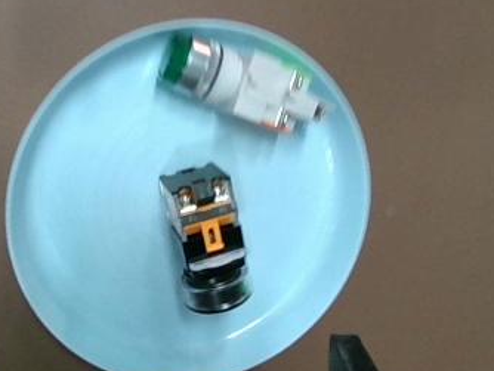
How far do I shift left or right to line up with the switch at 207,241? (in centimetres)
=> 1.4 centimetres to the right
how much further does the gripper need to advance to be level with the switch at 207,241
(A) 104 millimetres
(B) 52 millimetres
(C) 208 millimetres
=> (A) 104 millimetres
